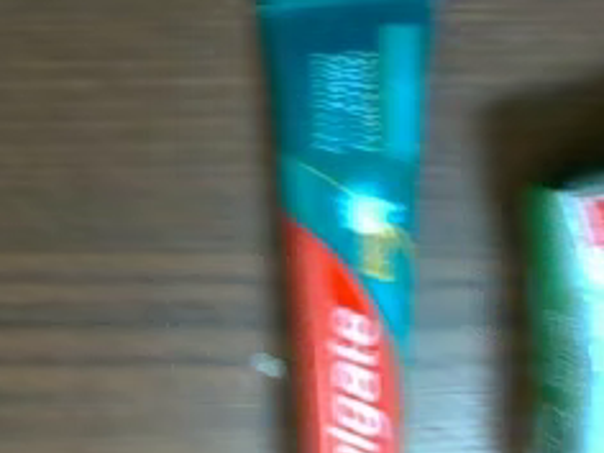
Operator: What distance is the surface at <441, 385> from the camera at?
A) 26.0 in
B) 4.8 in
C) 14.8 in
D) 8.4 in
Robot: D)
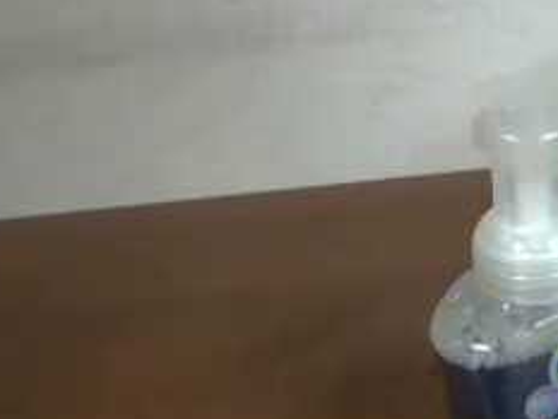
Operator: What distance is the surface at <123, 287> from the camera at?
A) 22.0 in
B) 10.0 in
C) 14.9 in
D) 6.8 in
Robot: A)
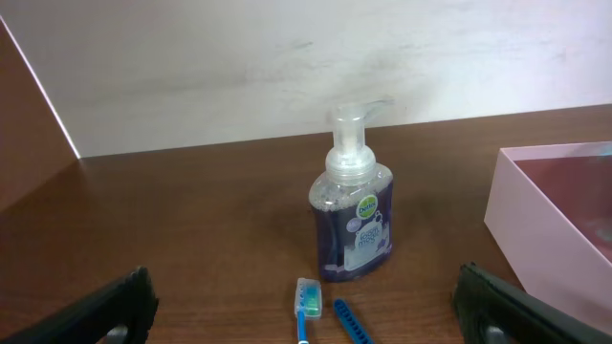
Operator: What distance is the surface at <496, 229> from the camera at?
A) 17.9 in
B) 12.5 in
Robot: B)
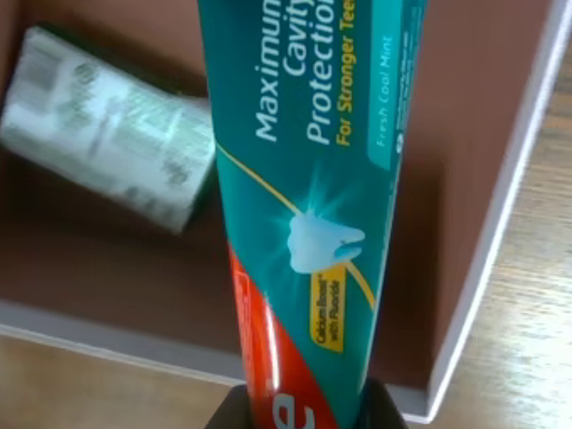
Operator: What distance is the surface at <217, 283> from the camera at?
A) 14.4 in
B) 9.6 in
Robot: B)
